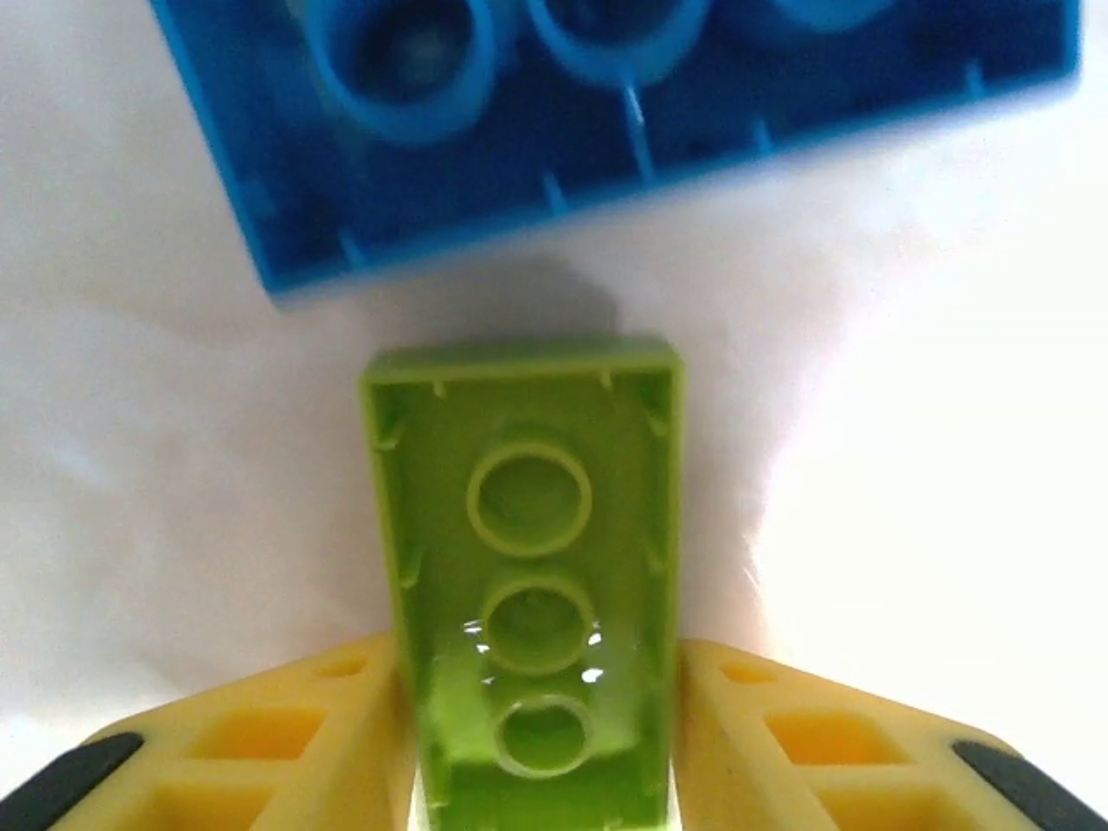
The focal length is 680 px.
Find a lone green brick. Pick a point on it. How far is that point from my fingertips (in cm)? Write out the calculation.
Where the fingertips would meet: at (548, 669), depth ≈ 9.4 cm
Lone green brick: at (528, 520), depth ≈ 7.5 cm
Ahead = object depth − fingertip depth = 7.5 − 9.4 = -1.9 cm
Right of the fingertips ≈ -0.2 cm
Down from the fingertips ≈ -2.3 cm
Distance = √(ahead² + right² + down²) = √((-1.9)² + (-0.2)² + (-2.3)²) = 3.0 cm
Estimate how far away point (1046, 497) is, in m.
0.09
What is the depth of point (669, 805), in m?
0.09
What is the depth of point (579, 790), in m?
0.09
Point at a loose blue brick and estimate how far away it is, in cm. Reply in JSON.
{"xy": [658, 104], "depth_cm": 6.7}
